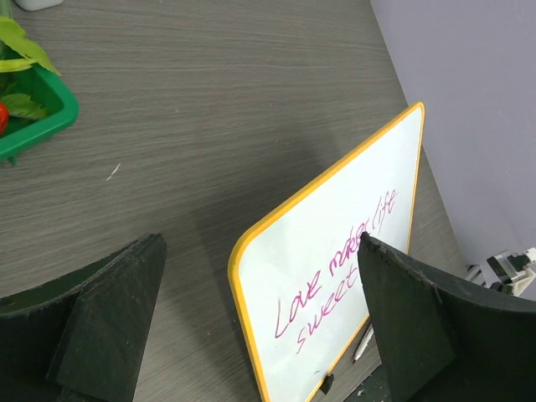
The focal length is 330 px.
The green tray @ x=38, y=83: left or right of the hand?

Left

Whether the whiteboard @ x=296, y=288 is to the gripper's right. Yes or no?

Yes

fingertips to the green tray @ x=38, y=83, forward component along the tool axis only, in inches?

7.0 in

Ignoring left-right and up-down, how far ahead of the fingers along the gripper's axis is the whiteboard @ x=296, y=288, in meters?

0.050 m

